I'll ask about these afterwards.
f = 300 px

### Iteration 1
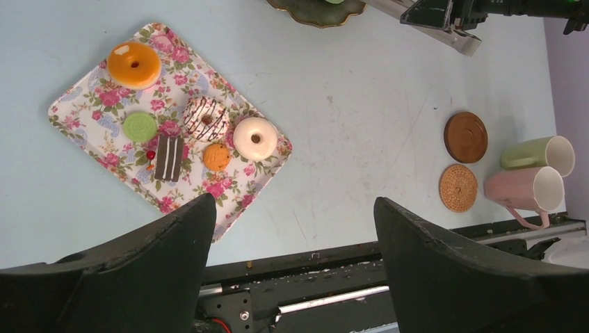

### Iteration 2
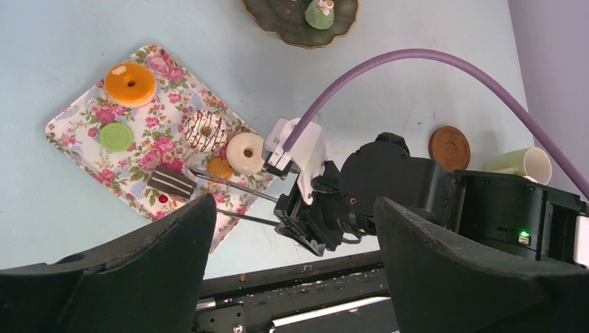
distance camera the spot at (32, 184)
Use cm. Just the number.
41.2
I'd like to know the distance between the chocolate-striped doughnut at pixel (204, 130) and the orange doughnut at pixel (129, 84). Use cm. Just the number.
12.5
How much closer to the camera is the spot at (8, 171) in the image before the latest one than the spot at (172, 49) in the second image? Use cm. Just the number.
10.1
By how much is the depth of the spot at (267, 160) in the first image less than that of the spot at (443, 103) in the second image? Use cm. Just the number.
17.7
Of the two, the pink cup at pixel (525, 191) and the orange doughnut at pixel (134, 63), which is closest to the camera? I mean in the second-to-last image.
orange doughnut
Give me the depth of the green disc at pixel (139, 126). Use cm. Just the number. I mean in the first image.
43.9
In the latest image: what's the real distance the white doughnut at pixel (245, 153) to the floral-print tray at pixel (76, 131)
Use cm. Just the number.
24.7
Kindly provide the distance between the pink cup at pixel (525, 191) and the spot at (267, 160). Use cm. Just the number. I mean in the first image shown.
47.9
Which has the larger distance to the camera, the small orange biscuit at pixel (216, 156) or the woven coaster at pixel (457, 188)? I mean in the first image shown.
woven coaster
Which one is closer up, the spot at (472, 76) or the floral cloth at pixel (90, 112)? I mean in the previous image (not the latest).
floral cloth at pixel (90, 112)
